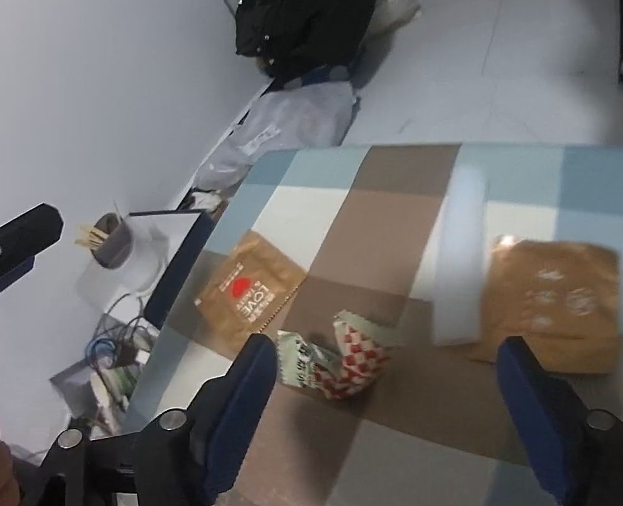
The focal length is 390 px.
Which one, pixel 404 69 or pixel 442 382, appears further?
pixel 404 69

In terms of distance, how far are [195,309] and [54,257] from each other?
30.54 inches

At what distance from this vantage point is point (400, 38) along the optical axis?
1.23m

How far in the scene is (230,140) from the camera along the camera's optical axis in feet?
3.27

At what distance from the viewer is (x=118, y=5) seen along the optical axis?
78.2cm

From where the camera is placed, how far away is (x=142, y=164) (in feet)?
3.15

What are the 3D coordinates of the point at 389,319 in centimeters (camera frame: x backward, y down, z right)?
(-17.8, 3.2, 3.6)

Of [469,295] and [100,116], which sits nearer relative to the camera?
[469,295]

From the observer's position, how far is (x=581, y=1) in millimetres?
938

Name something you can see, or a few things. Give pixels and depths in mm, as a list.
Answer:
- checked tablecloth [462, 457]: 129 mm
- white strip [460, 256]: 168 mm
- red heart [246, 297]: 227 mm
- brown packet [557, 306]: 136 mm
- crumpled red-and-white wrapper [356, 356]: 147 mm

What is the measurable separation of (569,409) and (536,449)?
0.01m

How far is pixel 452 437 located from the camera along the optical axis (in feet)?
0.44

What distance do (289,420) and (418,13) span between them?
1.62m

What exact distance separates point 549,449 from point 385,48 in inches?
55.66

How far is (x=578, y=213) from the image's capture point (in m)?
0.15

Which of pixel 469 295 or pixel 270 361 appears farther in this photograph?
pixel 469 295

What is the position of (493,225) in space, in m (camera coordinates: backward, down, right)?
(-0.175, -0.014, 0.089)

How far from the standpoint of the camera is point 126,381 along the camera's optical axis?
0.69m
